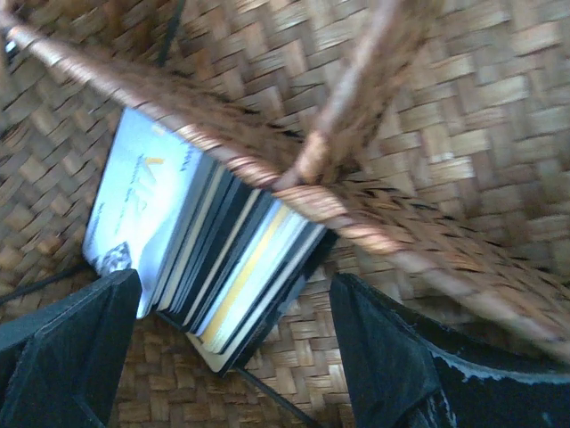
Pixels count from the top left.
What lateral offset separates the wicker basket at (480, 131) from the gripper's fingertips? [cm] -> right by 8.2 centimetres
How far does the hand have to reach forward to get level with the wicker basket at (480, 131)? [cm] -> 2.4 centimetres
